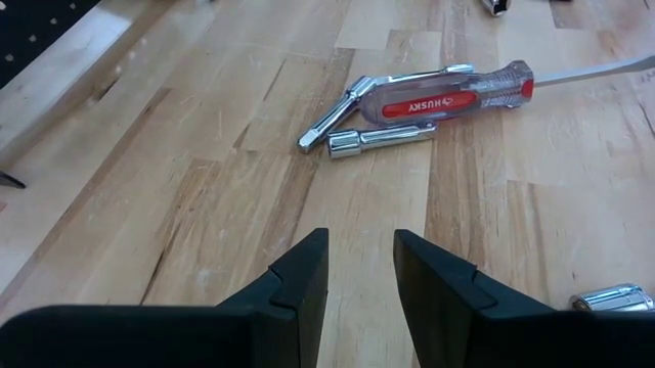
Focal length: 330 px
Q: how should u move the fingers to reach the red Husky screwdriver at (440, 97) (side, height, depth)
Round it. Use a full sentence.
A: Getting the fingertips onto the red Husky screwdriver requires moving 6 centimetres right, 4 centimetres up and 12 centimetres forward.
